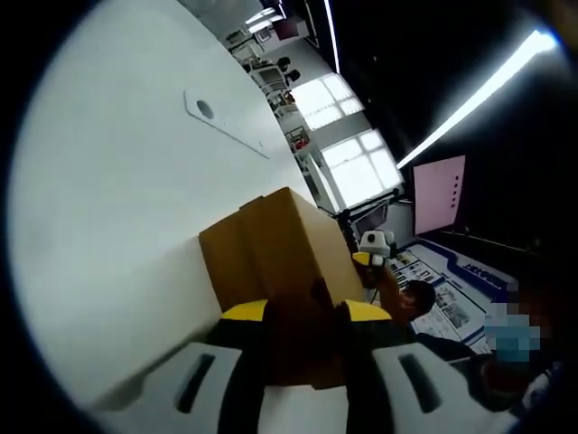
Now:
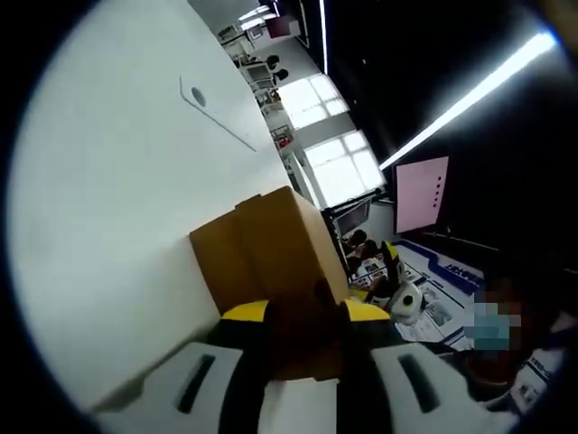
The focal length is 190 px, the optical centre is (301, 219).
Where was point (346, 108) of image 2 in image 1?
[361, 107]
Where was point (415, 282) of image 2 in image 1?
[434, 283]
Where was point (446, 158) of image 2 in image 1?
[463, 157]
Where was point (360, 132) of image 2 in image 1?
[376, 131]
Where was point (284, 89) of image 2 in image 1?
[297, 90]
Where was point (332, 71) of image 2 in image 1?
[344, 71]
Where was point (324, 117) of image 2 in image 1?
[339, 116]
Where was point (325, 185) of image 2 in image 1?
[343, 186]
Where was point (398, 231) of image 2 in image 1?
[417, 231]
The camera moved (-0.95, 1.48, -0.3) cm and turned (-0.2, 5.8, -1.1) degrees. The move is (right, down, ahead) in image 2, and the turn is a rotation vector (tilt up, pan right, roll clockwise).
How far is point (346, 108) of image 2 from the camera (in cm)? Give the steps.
Match in image 1: (361, 107)
Lens distortion: too large to triangulate
Estimated depth ≈ 471.5 cm
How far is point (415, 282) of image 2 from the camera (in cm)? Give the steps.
Match in image 1: (434, 283)
Lens distortion: too large to triangulate
Estimated depth ≈ 242.8 cm
